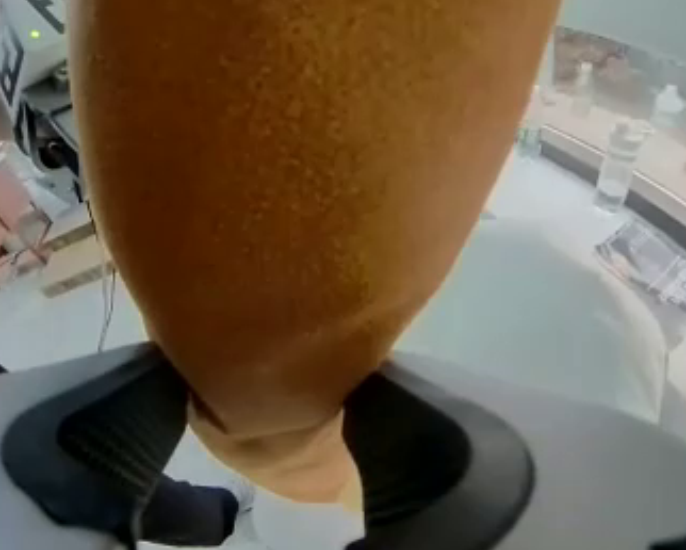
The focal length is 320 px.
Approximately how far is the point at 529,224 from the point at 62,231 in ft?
7.63

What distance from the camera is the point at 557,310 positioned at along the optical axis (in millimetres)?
541

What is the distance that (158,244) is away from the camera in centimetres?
5.9

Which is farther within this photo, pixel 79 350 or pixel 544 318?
pixel 79 350

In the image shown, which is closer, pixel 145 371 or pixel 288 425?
pixel 145 371

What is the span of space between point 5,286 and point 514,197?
116.36 inches

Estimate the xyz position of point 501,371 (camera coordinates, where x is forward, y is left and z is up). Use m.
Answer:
(0.568, -0.276, -0.175)

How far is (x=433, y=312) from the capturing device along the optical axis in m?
0.76

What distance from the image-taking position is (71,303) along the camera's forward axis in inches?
55.57

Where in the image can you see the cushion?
[327, 35]

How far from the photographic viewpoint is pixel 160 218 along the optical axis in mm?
55

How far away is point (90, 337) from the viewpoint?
1272 mm

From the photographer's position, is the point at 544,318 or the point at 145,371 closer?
the point at 145,371

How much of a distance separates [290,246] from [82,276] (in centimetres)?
194.7

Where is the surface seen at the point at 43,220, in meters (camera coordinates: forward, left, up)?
(1.654, 2.083, 0.265)

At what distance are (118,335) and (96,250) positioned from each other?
60.1 centimetres

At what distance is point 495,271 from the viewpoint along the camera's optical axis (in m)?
0.64

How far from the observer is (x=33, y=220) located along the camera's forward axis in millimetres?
1599
